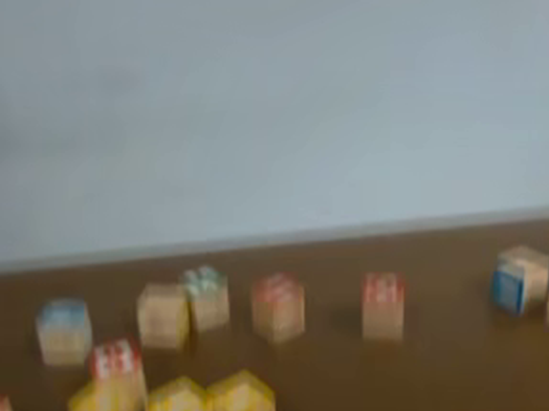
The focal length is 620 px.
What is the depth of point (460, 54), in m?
0.580
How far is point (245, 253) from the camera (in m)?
0.626
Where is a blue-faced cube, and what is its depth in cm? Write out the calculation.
Location: (65, 333)
Edges: (64, 301), (64, 364)
Apparent size = 364 - 301 = 63 px
Real size ≈ 4.8 cm
Depth = focal length * real size / apparent size = 620 * 4.8 / 63 = 47.2 cm
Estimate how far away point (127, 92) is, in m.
0.559
